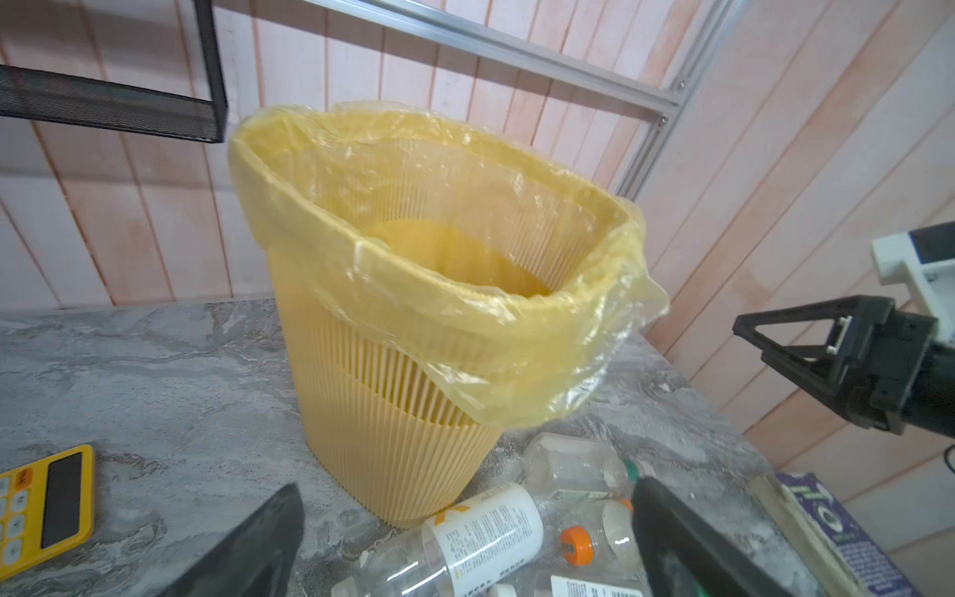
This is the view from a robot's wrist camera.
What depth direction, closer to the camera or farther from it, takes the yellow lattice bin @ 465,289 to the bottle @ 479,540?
farther
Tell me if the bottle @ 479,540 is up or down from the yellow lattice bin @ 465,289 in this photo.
down
